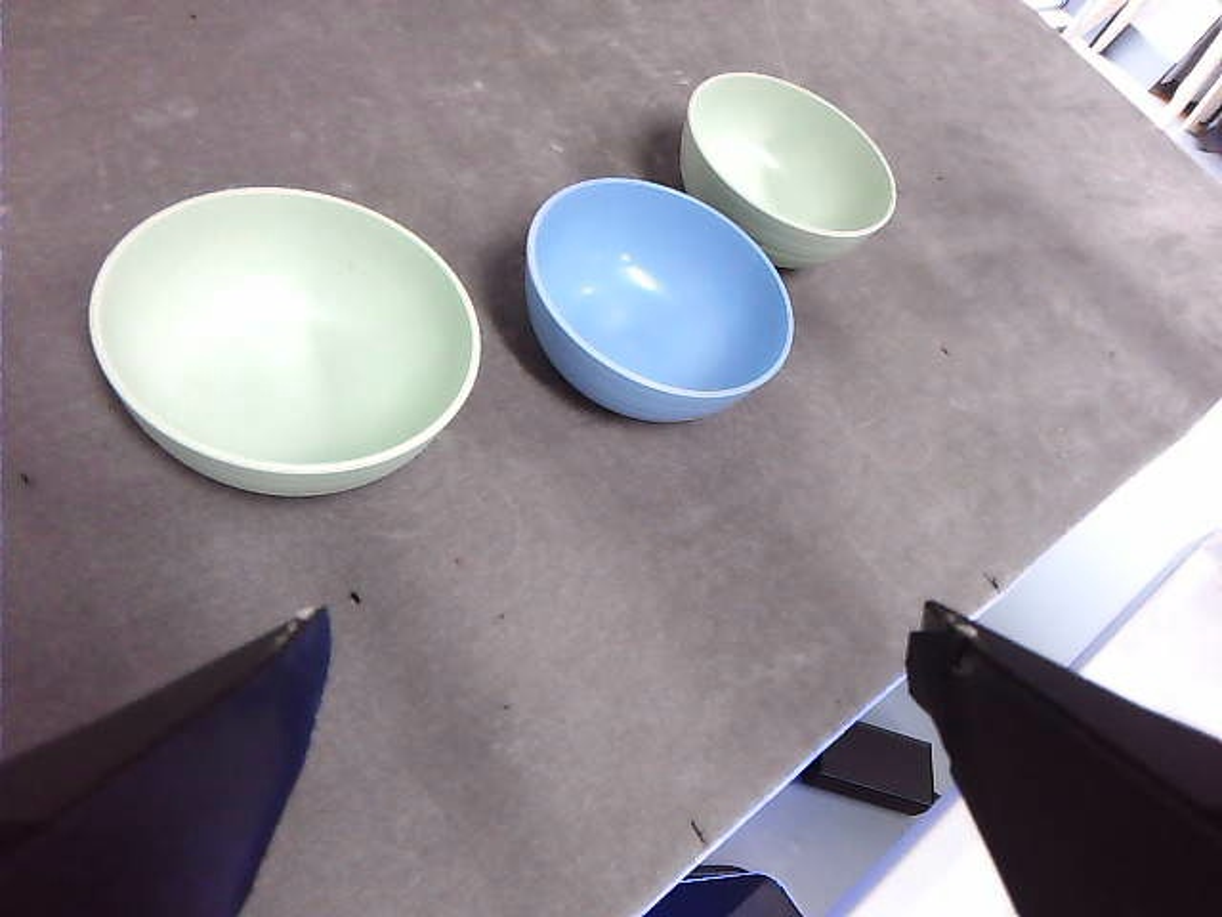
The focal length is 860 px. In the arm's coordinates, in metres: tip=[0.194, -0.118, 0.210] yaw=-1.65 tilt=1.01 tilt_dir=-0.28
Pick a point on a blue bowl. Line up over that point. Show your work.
Blue bowl: at (659, 306)
Going straight down, the gripper lands at: (434, 883)
Offset right in the picture ≈ 0.083 m
Offset up in the picture ≈ 0.290 m
Picture right, in the arm's axes = (cos(yaw), sin(yaw)) = (cos(-1.65), sin(-1.65)) = (-0.079, -0.997)
Picture up, in the arm's axes = (-sin(yaw), cos(yaw)) = (0.997, -0.079)
Move = offset right * picture right + offset up * picture up = 0.083 * (-0.079, -0.997) + 0.290 * (0.997, -0.079) = (0.283, -0.106) m
Goal = tip + move = (0.194, -0.118) + (0.283, -0.106) = (0.477, -0.224) m
Distance to move = sqrt(0.283^2 + (-0.106)^2) = 0.302 m
Lined up before the move (within 0.02 m)? 0.302 >= 0.02, so no
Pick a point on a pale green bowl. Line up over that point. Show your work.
Pale green bowl: at (287, 339)
Going straight down, the gripper lands at: (434, 883)
Offset right in the picture ≈ -0.093 m
Offset up in the picture ≈ 0.211 m
Picture right, in the arm's axes = (cos(yaw), sin(yaw)) = (cos(-1.65), sin(-1.65)) = (-0.079, -0.997)
Picture up, in the arm's axes = (-sin(yaw), cos(yaw)) = (0.997, -0.079)
Move = offset right * picture right + offset up * picture up = -0.093 * (-0.079, -0.997) + 0.211 * (0.997, -0.079) = (0.218, 0.076) m
Goal = tip + move = (0.194, -0.118) + (0.218, 0.076) = (0.412, -0.042) m
Distance to move = sqrt(0.218^2 + 0.076^2) = 0.231 m
Lined up before the move (within 0.02 m)? 0.231 >= 0.02, so no
